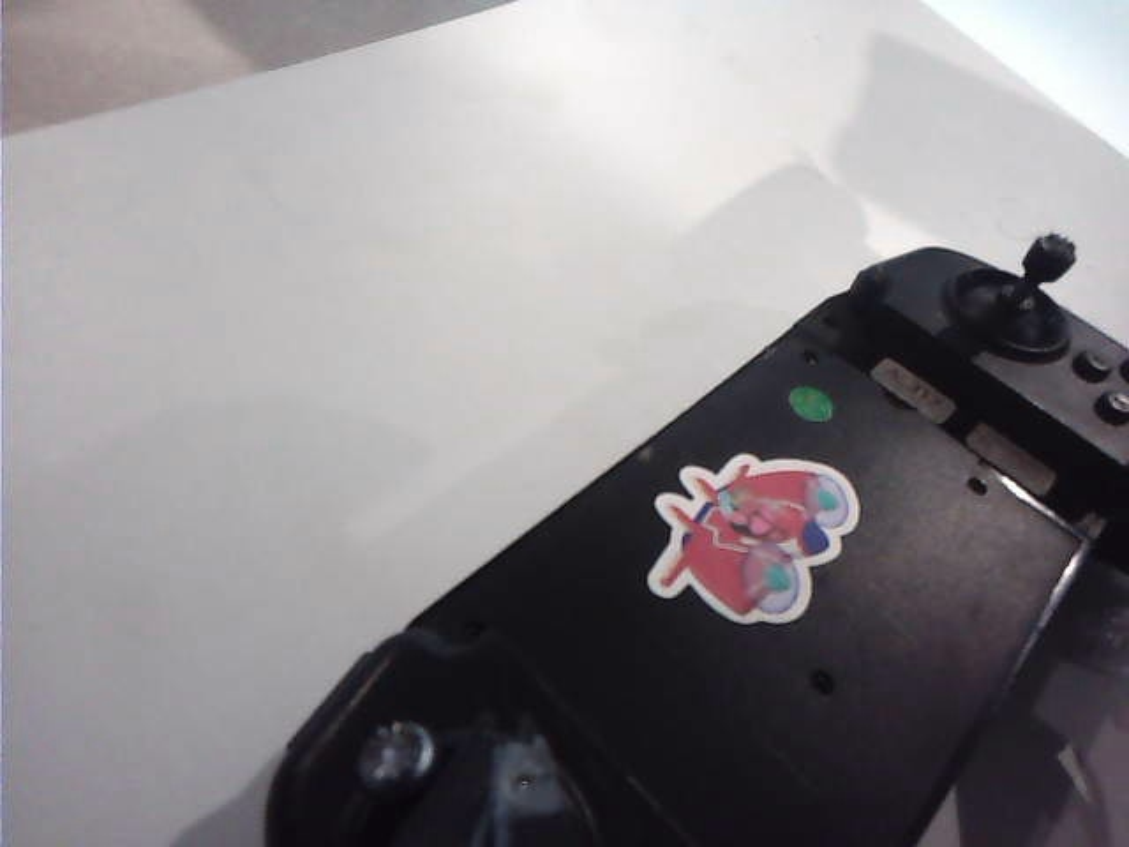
Give me the width of the reddish sticker, please. A rough figure will do. Write numbers in words.
Answer: thirty-five millimetres
